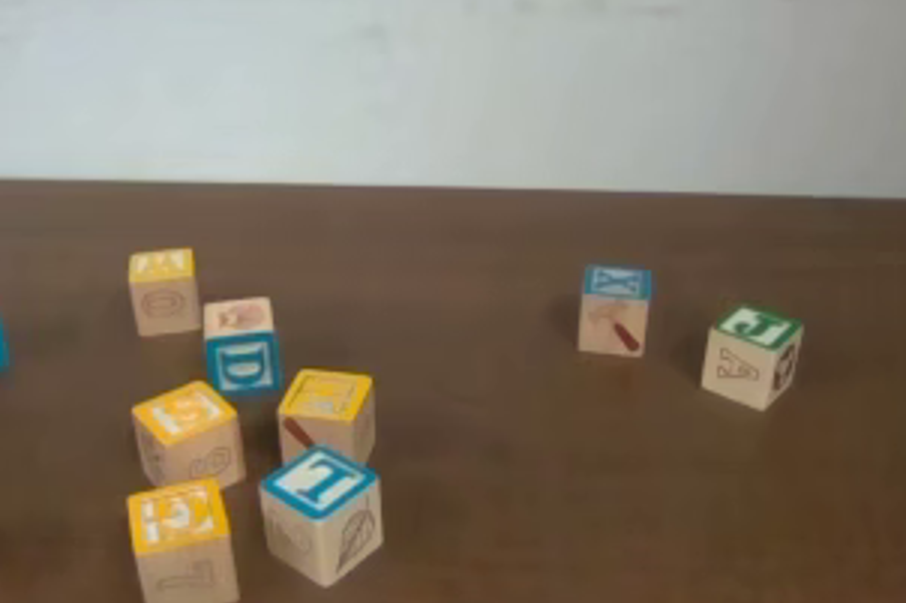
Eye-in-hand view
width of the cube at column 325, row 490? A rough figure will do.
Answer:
Approx. 44 mm.
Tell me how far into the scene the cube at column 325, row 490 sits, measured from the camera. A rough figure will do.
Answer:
Approx. 327 mm.
